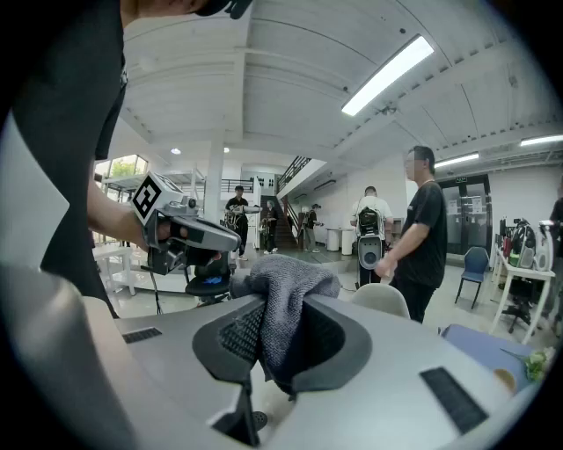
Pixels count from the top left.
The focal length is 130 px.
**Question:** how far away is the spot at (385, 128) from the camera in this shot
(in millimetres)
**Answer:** Depth: 1780 mm.

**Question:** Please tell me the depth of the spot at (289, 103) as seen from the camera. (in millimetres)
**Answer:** Roughly 1558 mm.

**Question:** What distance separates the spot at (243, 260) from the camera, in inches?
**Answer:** Depth: 123.4 in.

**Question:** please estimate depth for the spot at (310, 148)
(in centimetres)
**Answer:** I'd estimate 262.1 cm.

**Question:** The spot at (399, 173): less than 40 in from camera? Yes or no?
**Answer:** no

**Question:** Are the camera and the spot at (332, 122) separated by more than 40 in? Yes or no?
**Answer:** yes

